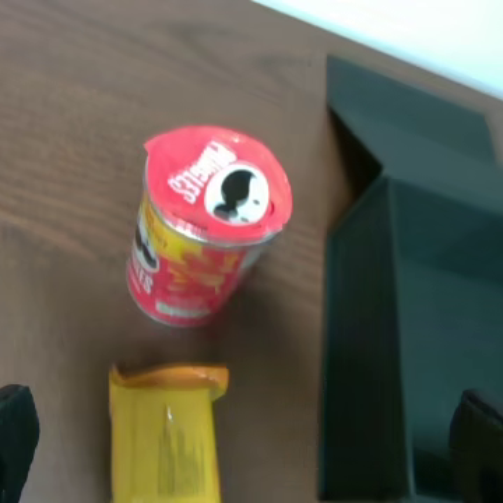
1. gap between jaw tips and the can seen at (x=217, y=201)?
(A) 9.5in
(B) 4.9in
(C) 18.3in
(B) 4.9in
